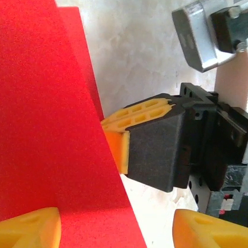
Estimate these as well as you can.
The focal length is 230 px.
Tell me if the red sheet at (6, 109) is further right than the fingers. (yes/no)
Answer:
no
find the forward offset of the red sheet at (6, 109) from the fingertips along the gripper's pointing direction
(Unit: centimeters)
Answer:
0.9 centimetres
